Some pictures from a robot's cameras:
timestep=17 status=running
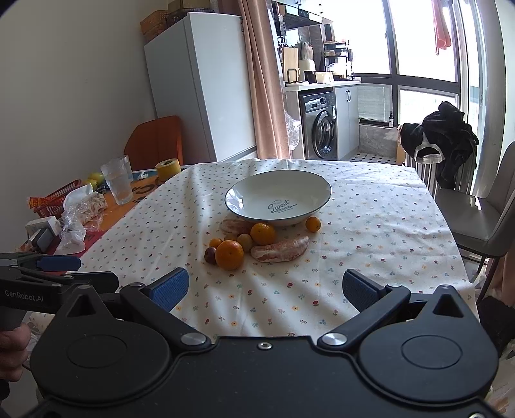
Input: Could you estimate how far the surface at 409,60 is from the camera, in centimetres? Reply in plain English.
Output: That's 189.5 centimeters.
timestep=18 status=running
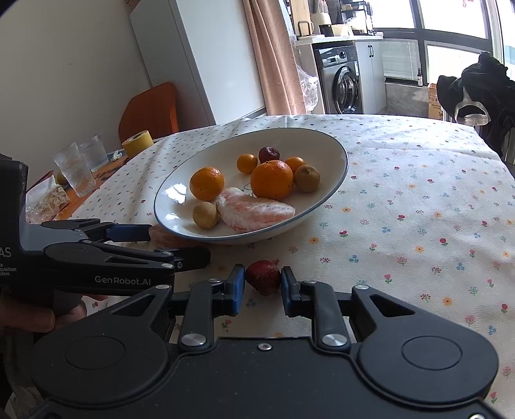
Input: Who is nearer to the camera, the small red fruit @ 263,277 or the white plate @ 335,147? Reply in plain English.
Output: The small red fruit.
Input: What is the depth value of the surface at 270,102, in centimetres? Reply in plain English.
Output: Roughly 115.0 centimeters from the viewpoint.
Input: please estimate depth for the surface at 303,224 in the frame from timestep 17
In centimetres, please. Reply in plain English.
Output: About 41.8 centimeters from the camera.
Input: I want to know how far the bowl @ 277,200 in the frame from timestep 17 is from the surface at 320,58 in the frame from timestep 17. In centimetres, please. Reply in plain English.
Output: approx 279.5 centimeters
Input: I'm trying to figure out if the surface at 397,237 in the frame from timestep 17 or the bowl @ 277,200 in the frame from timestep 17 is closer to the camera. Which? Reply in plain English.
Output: The surface at 397,237 in the frame from timestep 17, I think.
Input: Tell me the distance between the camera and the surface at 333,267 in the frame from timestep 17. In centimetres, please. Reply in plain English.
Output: Somewhere near 32.1 centimeters.
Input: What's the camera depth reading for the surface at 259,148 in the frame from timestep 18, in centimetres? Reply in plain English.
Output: Approximately 31.3 centimeters.
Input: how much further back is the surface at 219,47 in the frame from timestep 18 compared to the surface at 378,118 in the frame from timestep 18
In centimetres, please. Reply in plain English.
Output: Around 49.8 centimeters, I think.
